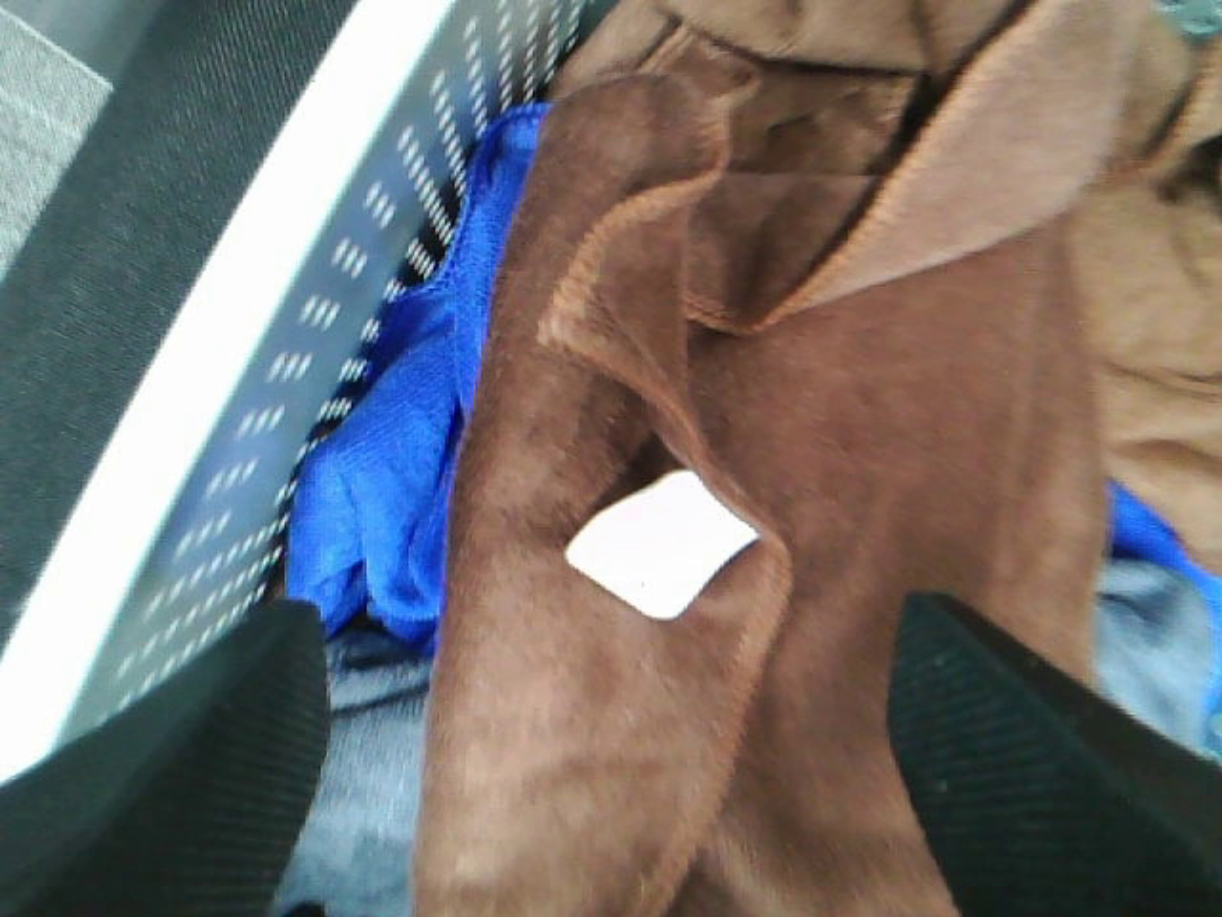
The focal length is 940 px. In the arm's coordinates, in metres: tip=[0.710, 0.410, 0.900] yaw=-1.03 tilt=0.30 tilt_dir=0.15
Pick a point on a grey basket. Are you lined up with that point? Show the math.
Grey basket: at (289, 325)
Spot straight below the gripper: (557, 541)
Error right in the image ≈ -0.043 m
Error up in the image ≈ 0.043 m
Image right, in the arm's axes = (cos(yaw), sin(yaw)) = (cos(-1.03), sin(-1.03)) = (0.515, -0.857)
Image up, in the arm's axes = (-sin(yaw), cos(yaw)) = (0.857, 0.515)
Move = error right * image right + error up * image up = -0.043 * (0.515, -0.857) + 0.043 * (0.857, 0.515) = (0.015, 0.059) m
Goal = tip + move = (0.710, 0.410) + (0.015, 0.059) = (0.725, 0.469) m
Length of the move = sqrt(0.015^2 + 0.059^2) = 0.061 m
Lined up (within 0.02 m)? 0.061 >= 0.02, so no
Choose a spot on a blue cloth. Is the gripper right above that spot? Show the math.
Blue cloth: at (384, 518)
Spot straight below the gripper: (557, 541)
Error right in the image ≈ -0.035 m
Error up in the image ≈ 0.004 m
Image right, in the arm's axes = (cos(yaw), sin(yaw)) = (cos(-1.03), sin(-1.03)) = (0.515, -0.857)
Image up, in the arm's axes = (-sin(yaw), cos(yaw)) = (0.857, 0.515)
Move = error right * image right + error up * image up = -0.035 * (0.515, -0.857) + 0.004 * (0.857, 0.515) = (-0.015, 0.032) m
Goal = tip + move = (0.710, 0.410) + (-0.015, 0.032) = (0.695, 0.442) m
Length of the move = sqrt((-0.015)^2 + 0.032^2) = 0.035 m
Lined up (within 0.02 m)? 0.035 >= 0.02, so no
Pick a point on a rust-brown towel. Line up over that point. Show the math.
Rust-brown towel: at (841, 440)
Spot straight below the gripper: (557, 541)
Error right in the image ≈ 0.064 m
Error up in the image ≈ 0.020 m
Image right, in the arm's axes = (cos(yaw), sin(yaw)) = (cos(-1.03), sin(-1.03)) = (0.515, -0.857)
Image up, in the arm's axes = (-sin(yaw), cos(yaw)) = (0.857, 0.515)
Move = error right * image right + error up * image up = 0.064 * (0.515, -0.857) + 0.020 * (0.857, 0.515) = (0.050, -0.045) m
Goal = tip + move = (0.710, 0.410) + (0.050, -0.045) = (0.760, 0.365) m
Length of the move = sqrt(0.050^2 + (-0.045)^2) = 0.067 m
Lined up to begin with (within 0.02 m)? 0.067 >= 0.02, so no
